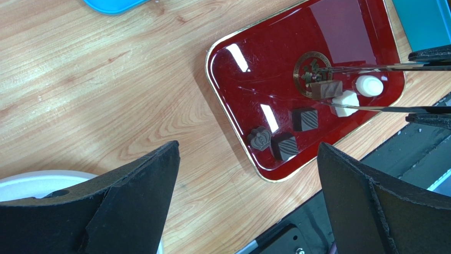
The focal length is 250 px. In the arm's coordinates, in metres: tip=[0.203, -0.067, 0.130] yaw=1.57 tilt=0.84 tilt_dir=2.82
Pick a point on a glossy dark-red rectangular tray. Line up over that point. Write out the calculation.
Glossy dark-red rectangular tray: pixel (346, 29)
Going straight down, the gripper lands at: (210, 125)
Offset right in the image ~ 0.170 m
Offset up in the image ~ 0.115 m
Image right, in the arm's axes = (cos(yaw), sin(yaw)) = (cos(1.57), sin(1.57)) = (0.001, 1.000)
Image up, in the arm's axes = (-sin(yaw), cos(yaw)) = (-1.000, 0.001)
Move = offset right * image right + offset up * image up = 0.170 * (0.001, 1.000) + 0.115 * (-1.000, 0.001) = (-0.115, 0.170) m
Target = tip + move = (0.203, -0.067) + (-0.115, 0.170) = (0.088, 0.103) m
Length of the move = sqrt((-0.115)**2 + 0.170**2) = 0.205 m
Lined up already (within 0.02 m)? 0.205 >= 0.02, so no
